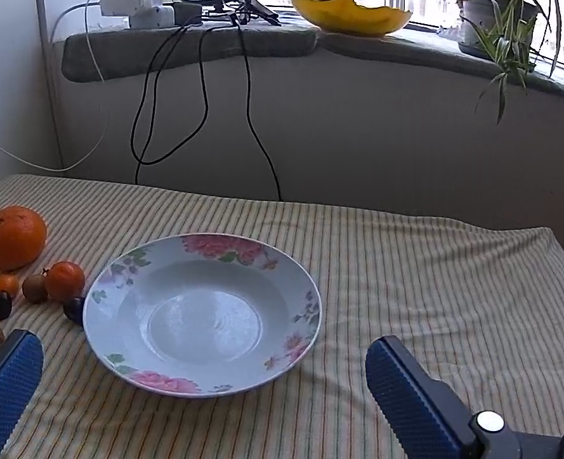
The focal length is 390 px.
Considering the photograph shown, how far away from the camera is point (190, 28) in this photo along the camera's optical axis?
0.522 meters

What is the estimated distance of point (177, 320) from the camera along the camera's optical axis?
0.983 ft

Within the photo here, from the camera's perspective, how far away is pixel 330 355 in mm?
291

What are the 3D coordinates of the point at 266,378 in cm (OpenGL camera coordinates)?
(-0.7, -9.1, -23.0)

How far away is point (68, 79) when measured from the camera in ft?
1.817

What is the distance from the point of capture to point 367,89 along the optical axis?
0.534 metres

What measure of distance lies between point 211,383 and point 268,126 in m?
0.427

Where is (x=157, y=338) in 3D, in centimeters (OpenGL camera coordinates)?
(-9.3, -8.4, -28.0)

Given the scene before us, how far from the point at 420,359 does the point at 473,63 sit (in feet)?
1.439

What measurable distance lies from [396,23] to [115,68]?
448 mm

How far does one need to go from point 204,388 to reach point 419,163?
48.8 centimetres

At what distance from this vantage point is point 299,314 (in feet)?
0.964

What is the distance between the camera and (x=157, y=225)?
1.379ft

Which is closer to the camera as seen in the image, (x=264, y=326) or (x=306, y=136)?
(x=264, y=326)

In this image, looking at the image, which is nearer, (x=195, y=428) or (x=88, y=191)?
(x=195, y=428)

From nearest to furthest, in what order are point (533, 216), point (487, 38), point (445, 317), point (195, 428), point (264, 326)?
1. point (195, 428)
2. point (264, 326)
3. point (445, 317)
4. point (487, 38)
5. point (533, 216)

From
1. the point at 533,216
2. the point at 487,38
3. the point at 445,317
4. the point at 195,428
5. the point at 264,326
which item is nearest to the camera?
the point at 195,428

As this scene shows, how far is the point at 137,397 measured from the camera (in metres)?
0.237

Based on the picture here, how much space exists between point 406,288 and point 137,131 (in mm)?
473

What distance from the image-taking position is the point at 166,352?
271 millimetres

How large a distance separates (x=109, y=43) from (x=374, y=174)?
47.1 cm

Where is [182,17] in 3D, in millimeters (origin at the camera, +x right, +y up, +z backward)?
(-151, 354, -567)

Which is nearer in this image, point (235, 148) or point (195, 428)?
point (195, 428)
